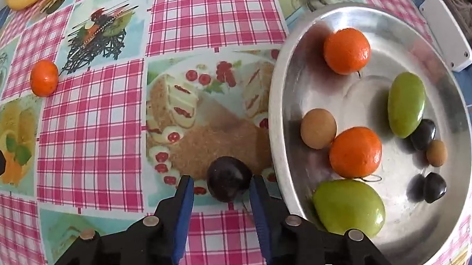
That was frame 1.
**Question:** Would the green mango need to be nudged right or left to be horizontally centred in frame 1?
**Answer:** left

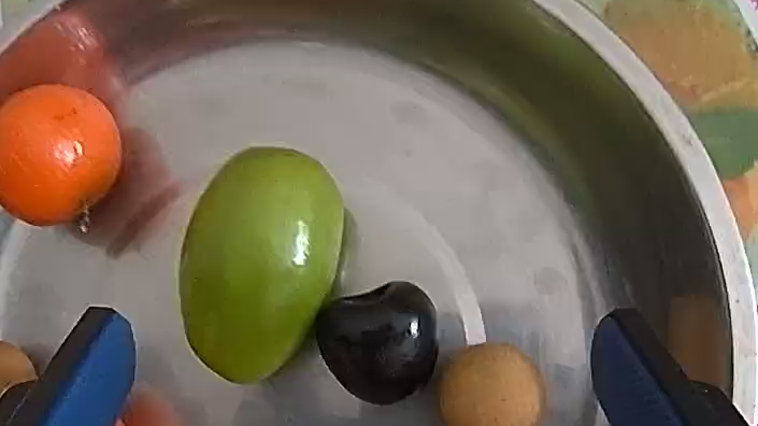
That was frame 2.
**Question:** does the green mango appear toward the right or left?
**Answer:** left

